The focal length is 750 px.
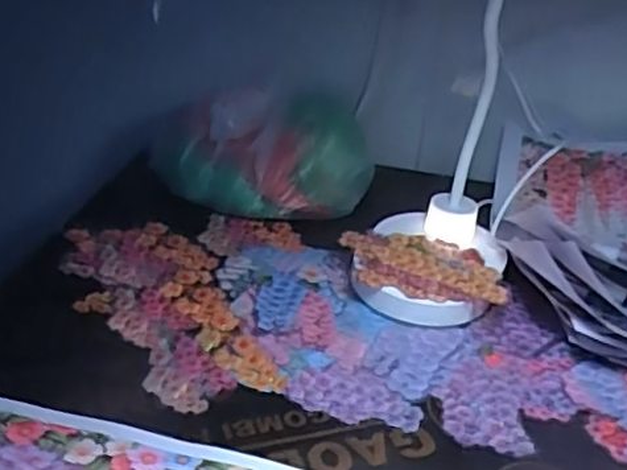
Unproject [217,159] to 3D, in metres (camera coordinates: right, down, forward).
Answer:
(-0.092, -0.072, 0.716)

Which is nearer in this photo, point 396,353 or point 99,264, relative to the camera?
point 396,353

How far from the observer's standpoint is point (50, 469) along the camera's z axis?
0.441 meters

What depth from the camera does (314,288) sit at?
62.3 centimetres

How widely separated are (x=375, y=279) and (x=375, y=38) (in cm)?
34.0

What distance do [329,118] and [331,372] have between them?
284mm

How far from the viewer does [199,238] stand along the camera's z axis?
689 mm

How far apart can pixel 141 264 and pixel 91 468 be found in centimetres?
22.9

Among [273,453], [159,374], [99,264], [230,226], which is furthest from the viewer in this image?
[230,226]

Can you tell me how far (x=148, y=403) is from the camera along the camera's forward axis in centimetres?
49.3

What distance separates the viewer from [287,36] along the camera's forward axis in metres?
1.384

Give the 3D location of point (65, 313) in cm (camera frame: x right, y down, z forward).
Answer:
(-19.1, 6.0, 57.5)

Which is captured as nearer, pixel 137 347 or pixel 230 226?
pixel 137 347

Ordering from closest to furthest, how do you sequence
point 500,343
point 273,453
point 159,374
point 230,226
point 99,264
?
point 273,453 < point 159,374 < point 500,343 < point 99,264 < point 230,226

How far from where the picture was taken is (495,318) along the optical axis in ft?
1.983

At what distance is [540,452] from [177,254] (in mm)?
339

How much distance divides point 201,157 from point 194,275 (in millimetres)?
135

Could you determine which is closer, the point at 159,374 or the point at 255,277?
the point at 159,374

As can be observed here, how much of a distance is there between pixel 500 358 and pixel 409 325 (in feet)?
0.235

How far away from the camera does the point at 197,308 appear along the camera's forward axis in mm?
591

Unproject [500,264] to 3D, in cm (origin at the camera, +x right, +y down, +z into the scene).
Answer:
(15.8, 2.5, 64.1)

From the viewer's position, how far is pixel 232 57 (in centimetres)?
142.9

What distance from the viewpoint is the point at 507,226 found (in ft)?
2.046
